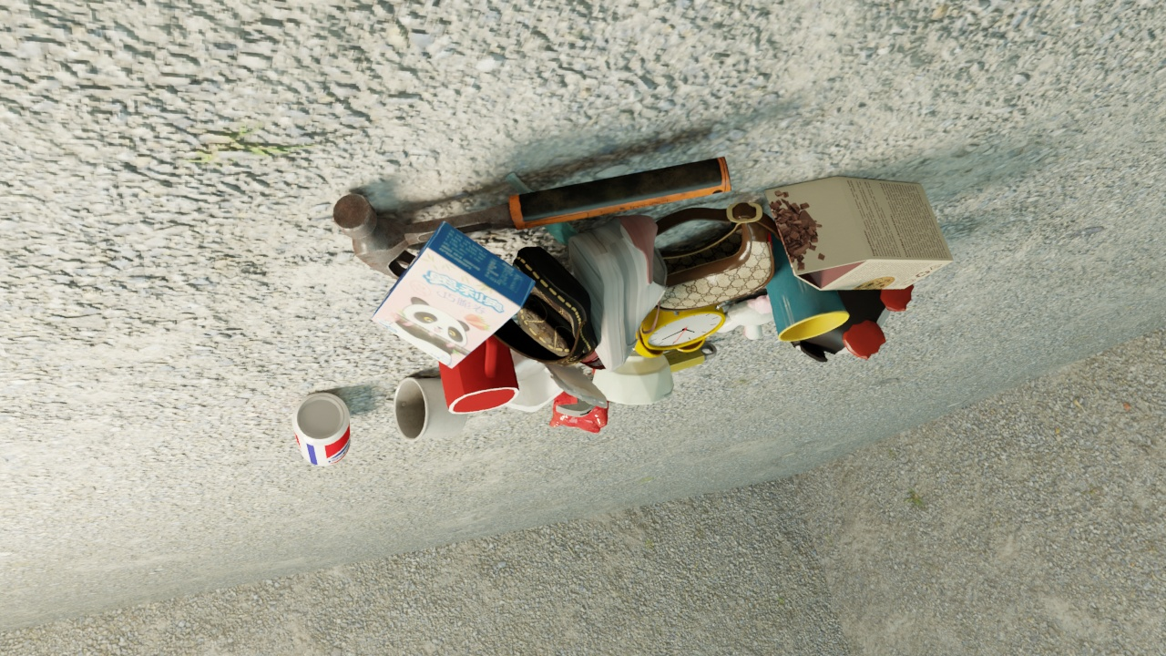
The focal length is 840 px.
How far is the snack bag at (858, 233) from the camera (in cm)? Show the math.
Edge pixels: (779, 236), (944, 236)
Actual size across the line of sight: about 17.1 cm
Size in pixels = 944 - 779 = 165 px
Distance = focal length * actual size / size in pixels = 840 * 17.1 / 165 = 87.1 cm
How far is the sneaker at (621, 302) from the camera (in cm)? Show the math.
Edge pixels: (584, 230), (625, 362)
Actual size across the line of sight: about 13.8 cm
Size in pixels = sqrt((625 - 584)^2 + (362 - 230)^2) = 138 px
Distance = focal length * actual size / size in pixels = 840 * 13.8 / 138 = 84.0 cm
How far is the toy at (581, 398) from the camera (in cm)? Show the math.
Edge pixels: (577, 366), (577, 428)
Actual size across the line of sight: about 9.7 cm
Size in pixels = 428 - 366 = 62 px
Distance = focal length * actual size / size in pixels = 840 * 9.7 / 62 = 131.4 cm
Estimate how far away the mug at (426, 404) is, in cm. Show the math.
Edge pixels: (395, 416), (467, 416)
Actual size across the line of sight: about 9.6 cm
Size in pixels = 467 - 395 = 72 px
Distance = focal length * actual size / size in pixels = 840 * 9.6 / 72 = 112.0 cm
